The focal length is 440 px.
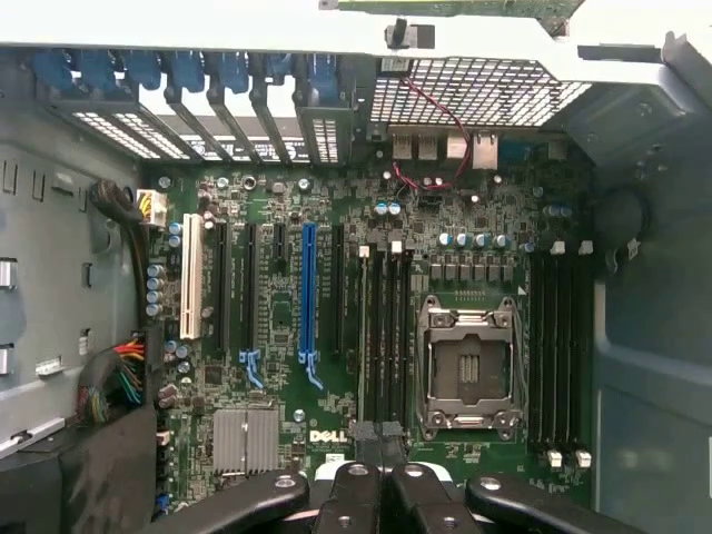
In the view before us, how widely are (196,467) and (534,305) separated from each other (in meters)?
0.27

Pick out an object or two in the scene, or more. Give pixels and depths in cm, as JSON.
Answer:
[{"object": "thin strip", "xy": [363, 334], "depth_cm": 31.2}]

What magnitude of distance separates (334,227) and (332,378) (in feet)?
0.35

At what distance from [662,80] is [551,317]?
174 millimetres

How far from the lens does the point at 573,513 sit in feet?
0.27

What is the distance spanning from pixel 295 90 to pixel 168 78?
0.194 ft

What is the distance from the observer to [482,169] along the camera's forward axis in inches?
12.48

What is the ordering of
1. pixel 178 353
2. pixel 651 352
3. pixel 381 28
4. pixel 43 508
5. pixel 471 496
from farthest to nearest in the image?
pixel 178 353 > pixel 651 352 > pixel 43 508 > pixel 381 28 > pixel 471 496

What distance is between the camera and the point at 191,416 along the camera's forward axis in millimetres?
311

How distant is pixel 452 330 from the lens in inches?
12.14

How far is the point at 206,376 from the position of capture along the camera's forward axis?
1.022 feet

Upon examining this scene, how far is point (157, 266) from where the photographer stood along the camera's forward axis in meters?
0.31

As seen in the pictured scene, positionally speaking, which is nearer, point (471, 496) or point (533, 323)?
point (471, 496)

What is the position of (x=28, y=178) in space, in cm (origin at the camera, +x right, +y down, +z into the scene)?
(-15.4, -4.4, 20.4)

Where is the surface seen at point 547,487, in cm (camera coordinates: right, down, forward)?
(14.1, 15.7, 31.7)

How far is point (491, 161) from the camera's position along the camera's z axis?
0.955 ft

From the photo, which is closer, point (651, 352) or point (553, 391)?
point (651, 352)

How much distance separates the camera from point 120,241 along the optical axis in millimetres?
288
